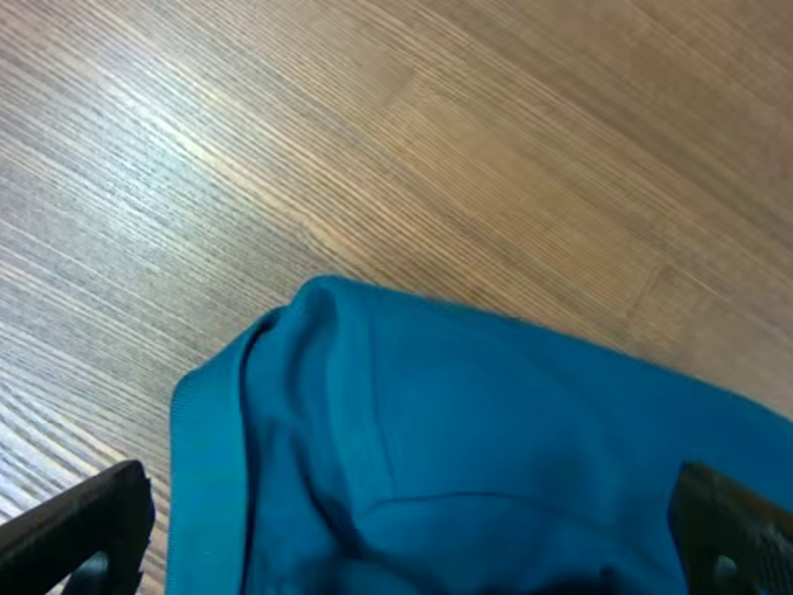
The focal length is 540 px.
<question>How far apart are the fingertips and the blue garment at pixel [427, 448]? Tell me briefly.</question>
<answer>15.5 cm in a straight line.</answer>
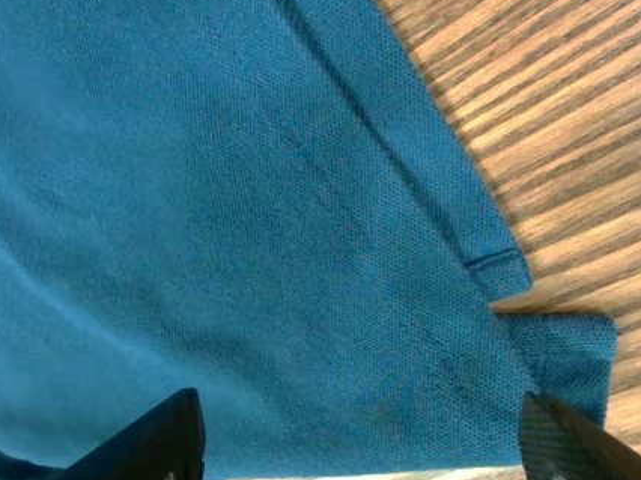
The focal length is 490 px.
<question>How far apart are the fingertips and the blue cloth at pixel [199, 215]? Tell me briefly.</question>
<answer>8.2 cm in a straight line.</answer>
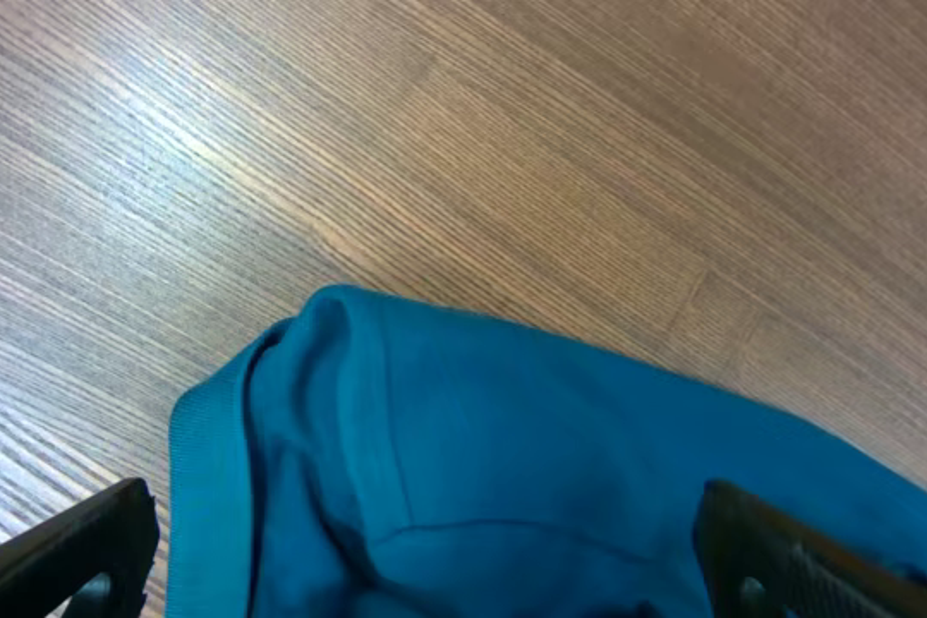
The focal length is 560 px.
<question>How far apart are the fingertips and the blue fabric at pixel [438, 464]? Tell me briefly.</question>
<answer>14.7 cm in a straight line.</answer>
